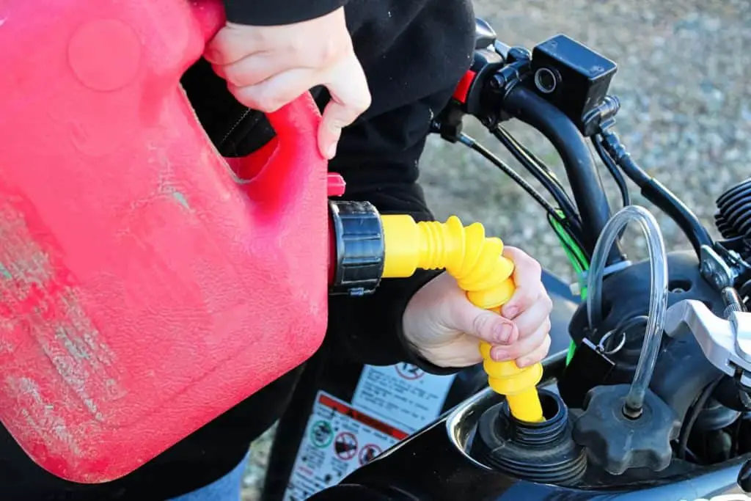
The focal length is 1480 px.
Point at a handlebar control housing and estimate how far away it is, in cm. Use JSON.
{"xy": [571, 76], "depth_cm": 108.8}
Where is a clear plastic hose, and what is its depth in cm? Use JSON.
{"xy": [654, 293], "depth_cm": 92.2}
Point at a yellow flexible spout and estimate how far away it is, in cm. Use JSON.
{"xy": [472, 279], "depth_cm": 93.0}
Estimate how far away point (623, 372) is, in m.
0.98
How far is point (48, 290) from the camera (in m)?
0.79
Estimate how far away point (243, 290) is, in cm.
82.4
